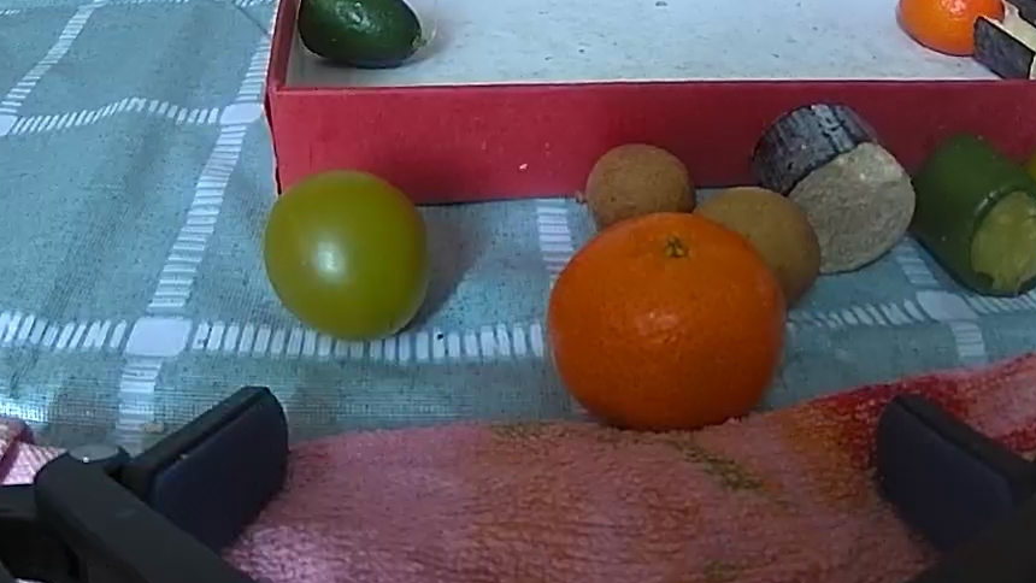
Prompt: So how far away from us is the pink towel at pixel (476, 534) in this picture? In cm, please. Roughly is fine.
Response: 12 centimetres

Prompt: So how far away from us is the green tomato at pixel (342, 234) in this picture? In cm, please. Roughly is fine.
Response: 17 centimetres

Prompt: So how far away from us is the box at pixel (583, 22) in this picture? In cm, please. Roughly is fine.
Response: 34 centimetres

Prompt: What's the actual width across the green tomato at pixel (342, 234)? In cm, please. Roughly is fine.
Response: 3 centimetres

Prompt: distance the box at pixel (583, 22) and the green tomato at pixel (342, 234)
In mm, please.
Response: 189 millimetres

